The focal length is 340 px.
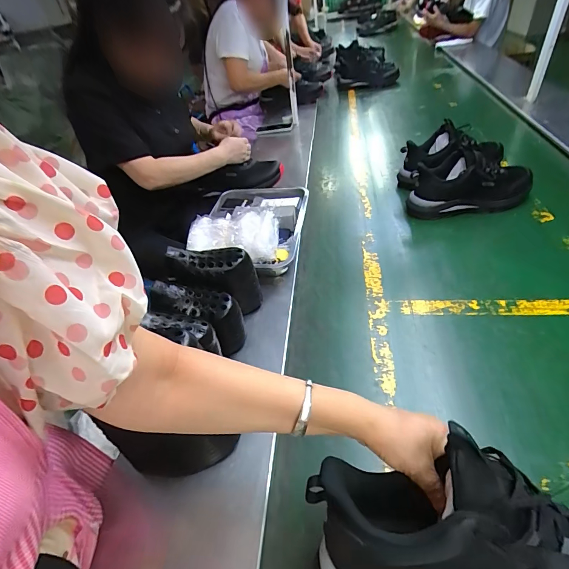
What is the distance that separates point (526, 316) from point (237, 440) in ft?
1.807

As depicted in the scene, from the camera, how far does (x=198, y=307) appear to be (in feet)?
1.880

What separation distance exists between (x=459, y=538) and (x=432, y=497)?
0.077 metres

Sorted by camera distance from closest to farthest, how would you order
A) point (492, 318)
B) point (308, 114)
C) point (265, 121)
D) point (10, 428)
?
point (10, 428) → point (492, 318) → point (308, 114) → point (265, 121)

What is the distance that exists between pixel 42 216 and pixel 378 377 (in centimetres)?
51.6

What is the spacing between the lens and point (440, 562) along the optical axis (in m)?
0.261

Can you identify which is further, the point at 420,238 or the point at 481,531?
the point at 420,238

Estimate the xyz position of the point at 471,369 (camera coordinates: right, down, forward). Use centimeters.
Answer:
(31.0, 14.1, 56.5)

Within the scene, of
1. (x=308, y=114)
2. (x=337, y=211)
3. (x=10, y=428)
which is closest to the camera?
(x=10, y=428)

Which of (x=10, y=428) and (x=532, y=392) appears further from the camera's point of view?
(x=532, y=392)

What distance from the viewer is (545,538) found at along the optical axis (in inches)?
9.72

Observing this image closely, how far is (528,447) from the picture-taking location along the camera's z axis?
468 mm

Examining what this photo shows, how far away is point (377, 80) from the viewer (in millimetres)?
1552

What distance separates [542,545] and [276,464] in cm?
31.8

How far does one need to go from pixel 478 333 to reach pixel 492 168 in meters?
0.423

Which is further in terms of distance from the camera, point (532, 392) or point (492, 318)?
point (492, 318)

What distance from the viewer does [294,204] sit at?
2.941ft

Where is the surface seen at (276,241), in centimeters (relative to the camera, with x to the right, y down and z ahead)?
(-1.8, -10.1, 79.8)

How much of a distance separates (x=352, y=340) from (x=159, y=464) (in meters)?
0.371

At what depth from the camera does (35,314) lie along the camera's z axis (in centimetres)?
18.5

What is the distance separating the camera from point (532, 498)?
25.3 cm

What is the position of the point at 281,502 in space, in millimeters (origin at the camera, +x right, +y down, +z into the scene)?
(-4, 291, 455)

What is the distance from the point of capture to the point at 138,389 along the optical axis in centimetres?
29.0
